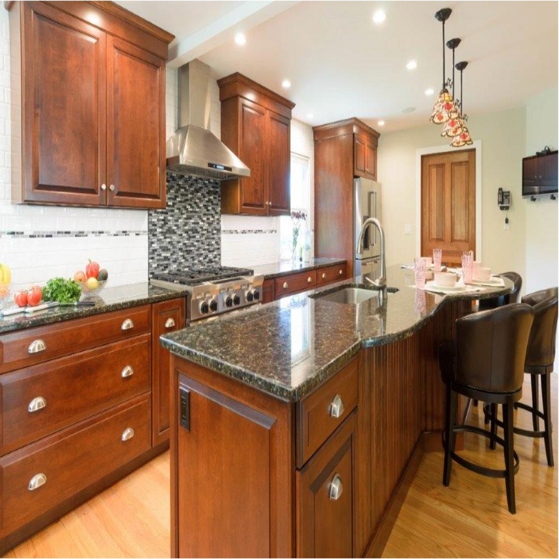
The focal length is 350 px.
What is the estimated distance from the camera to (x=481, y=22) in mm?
2510

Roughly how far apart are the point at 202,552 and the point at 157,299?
1.35 m

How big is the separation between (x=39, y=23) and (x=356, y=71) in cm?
242

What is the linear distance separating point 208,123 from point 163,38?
28.5 inches

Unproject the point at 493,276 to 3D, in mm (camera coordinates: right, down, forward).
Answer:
(1551, -20, 2572)

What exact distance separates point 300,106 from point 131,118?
2256 millimetres

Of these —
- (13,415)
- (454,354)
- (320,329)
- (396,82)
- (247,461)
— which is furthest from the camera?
(396,82)

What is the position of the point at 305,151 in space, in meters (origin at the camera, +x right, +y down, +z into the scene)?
(0.34, -1.68, 4.66)

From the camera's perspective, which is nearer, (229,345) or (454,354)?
(229,345)

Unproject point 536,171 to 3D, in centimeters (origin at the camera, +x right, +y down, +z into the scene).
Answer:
(283, -118, 389)

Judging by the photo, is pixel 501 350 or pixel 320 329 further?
pixel 501 350

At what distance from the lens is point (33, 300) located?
1.70m

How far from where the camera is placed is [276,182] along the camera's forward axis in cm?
376

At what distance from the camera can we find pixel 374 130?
4.98 metres

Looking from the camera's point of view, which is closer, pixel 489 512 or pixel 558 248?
pixel 489 512

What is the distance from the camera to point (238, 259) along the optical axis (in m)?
3.72

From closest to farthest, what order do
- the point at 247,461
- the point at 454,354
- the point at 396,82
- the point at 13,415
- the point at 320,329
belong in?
the point at 247,461
the point at 320,329
the point at 13,415
the point at 454,354
the point at 396,82

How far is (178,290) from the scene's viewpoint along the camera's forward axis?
91.0 inches

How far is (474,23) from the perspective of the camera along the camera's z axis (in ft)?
8.25

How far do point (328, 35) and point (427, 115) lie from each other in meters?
2.37

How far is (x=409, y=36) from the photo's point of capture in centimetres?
264

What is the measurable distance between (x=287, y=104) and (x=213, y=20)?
5.11 ft

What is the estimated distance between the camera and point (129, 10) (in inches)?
88.3
